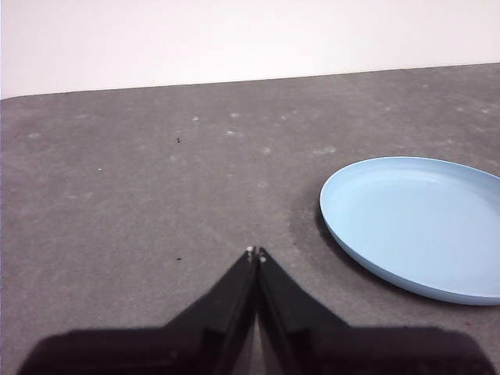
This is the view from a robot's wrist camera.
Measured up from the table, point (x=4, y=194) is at 0 millimeters.
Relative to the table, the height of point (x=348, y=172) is 23 millimeters.
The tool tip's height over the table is 119 millimeters.
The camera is 213 millimeters above the table.
